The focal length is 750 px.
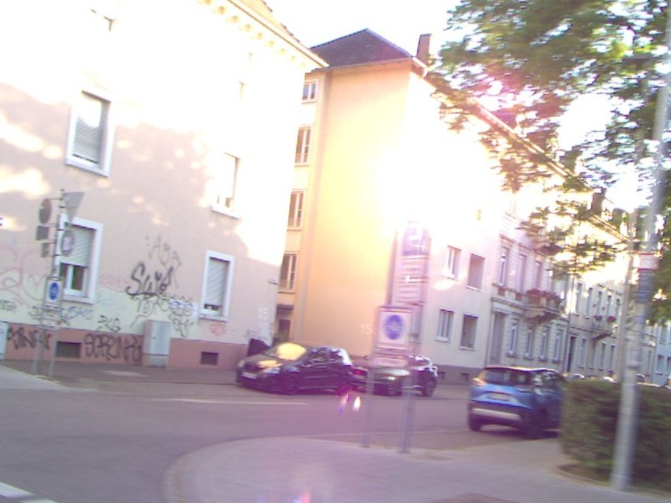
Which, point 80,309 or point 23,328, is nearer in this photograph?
point 23,328

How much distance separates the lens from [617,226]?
23.3 meters

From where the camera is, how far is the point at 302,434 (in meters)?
13.0

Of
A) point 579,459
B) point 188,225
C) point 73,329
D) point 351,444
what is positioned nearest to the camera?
point 579,459

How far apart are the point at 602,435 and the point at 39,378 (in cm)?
1211

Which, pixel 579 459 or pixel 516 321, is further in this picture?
pixel 516 321

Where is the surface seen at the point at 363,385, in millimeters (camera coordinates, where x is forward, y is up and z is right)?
(25080, -4381, 949)

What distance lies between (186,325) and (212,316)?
1395mm

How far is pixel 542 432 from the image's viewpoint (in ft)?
53.0

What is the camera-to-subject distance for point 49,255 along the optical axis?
63.9 feet

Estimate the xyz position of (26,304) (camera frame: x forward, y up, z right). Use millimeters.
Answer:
(19051, -1324, -7717)

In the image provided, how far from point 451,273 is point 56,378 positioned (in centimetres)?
2284

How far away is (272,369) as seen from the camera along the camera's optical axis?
67.9ft

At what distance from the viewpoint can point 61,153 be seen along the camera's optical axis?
65.3 feet

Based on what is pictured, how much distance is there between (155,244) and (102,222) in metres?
2.06

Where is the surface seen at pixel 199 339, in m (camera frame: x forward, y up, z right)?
(24.24, -2.76, -4.39)

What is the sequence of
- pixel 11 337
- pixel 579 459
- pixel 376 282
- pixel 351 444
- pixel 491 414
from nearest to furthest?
pixel 579 459 < pixel 351 444 < pixel 491 414 < pixel 11 337 < pixel 376 282

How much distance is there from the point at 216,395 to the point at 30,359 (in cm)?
482

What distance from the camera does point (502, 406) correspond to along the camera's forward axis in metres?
16.2

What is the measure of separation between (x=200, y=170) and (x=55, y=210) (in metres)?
5.54

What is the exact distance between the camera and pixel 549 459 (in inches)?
467

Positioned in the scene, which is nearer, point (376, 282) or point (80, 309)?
point (80, 309)

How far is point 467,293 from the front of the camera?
3754 centimetres
